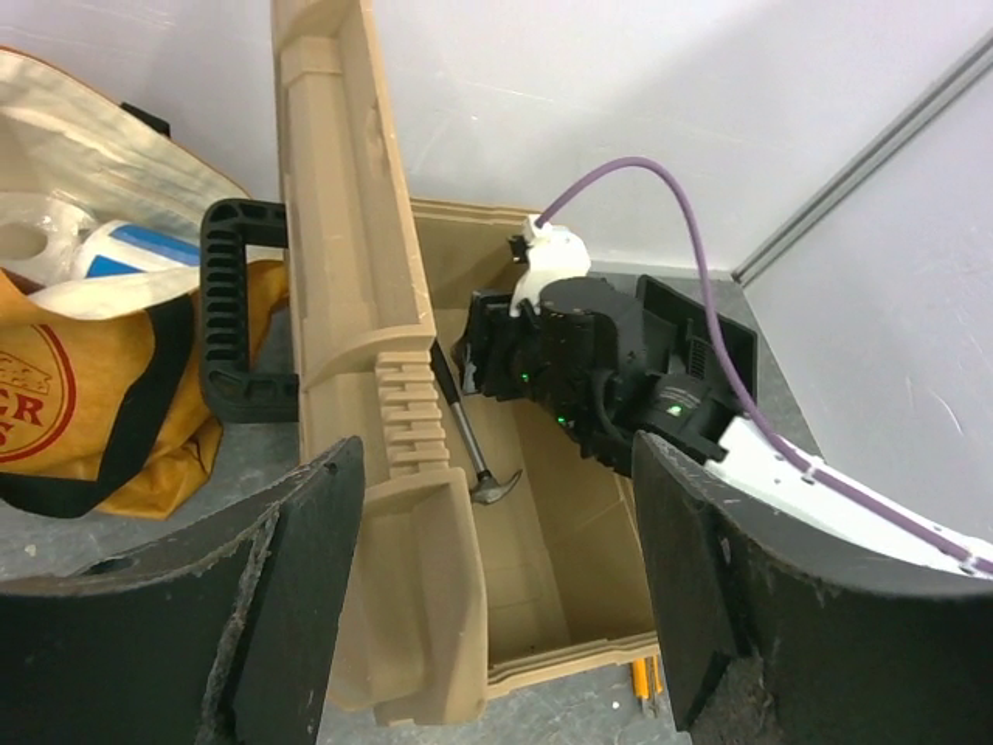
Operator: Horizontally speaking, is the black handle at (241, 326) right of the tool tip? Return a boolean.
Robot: False
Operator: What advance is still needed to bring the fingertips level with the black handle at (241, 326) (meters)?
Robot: 0.146 m
